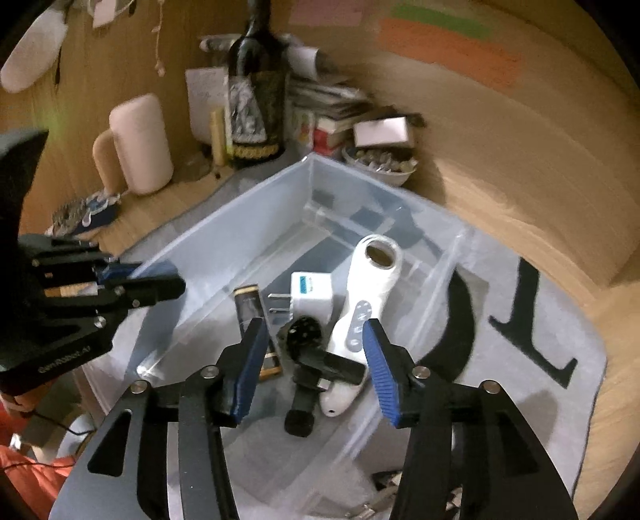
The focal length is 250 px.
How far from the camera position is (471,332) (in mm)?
198

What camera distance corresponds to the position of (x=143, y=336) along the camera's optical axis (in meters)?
0.173

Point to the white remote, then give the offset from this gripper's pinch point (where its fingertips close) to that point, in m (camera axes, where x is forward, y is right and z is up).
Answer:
(368, 296), offset (0.058, 0.042, 0.012)

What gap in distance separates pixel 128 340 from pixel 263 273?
145 mm

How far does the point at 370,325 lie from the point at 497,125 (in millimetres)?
335

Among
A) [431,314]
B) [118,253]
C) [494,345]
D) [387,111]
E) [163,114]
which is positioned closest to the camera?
[431,314]

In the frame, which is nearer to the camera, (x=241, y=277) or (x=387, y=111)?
(x=241, y=277)

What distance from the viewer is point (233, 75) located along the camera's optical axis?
21.5cm

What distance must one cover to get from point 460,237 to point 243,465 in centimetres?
23.4

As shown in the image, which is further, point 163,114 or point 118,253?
point 163,114

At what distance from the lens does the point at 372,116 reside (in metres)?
0.269

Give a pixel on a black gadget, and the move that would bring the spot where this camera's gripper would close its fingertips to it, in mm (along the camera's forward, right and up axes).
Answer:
(308,360), offset (24, -4, -26)

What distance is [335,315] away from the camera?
20.3cm

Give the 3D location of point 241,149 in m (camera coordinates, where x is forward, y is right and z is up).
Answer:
(0.285, -0.092, 0.149)

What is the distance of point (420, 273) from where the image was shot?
8.81 inches

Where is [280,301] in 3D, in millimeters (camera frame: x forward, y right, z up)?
(208, -28, -31)

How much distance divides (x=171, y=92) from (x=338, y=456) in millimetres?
508

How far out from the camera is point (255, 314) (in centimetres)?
18.6

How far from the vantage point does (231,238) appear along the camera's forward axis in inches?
7.56
